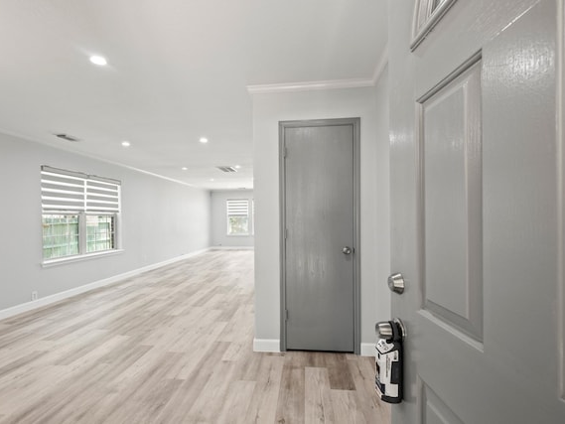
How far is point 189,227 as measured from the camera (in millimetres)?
10050

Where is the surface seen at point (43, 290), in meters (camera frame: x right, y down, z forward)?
(-3.71, 1.21, 4.55)

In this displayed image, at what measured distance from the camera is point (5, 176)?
4014mm

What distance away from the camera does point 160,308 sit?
4.35m

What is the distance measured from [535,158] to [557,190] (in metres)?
0.05

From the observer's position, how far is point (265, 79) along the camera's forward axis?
8.76 ft

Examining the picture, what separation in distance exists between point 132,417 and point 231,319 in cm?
194

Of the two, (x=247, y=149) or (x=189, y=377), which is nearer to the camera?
(x=189, y=377)

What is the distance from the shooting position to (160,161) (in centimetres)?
623

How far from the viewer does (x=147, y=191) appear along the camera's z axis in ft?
24.8

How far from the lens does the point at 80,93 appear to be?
2.80m

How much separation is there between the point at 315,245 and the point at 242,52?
5.69ft

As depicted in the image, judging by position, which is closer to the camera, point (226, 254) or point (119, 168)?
point (119, 168)

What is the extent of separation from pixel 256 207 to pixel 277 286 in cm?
79

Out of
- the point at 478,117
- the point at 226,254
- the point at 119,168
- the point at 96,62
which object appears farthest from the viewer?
the point at 226,254

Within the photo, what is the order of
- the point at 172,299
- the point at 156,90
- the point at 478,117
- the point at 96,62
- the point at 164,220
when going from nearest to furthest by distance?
the point at 478,117 < the point at 96,62 < the point at 156,90 < the point at 172,299 < the point at 164,220

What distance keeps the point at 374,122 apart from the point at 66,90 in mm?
2868

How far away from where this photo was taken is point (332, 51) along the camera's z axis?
87.4 inches

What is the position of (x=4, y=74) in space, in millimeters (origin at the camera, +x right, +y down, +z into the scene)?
(-2278, -1121, 2400)

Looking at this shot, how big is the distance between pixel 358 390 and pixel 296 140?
214 centimetres

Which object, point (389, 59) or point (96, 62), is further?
point (96, 62)

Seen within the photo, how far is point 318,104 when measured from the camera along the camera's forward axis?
9.23ft

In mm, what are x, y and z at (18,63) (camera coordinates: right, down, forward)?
(-1998, -1125, 2218)
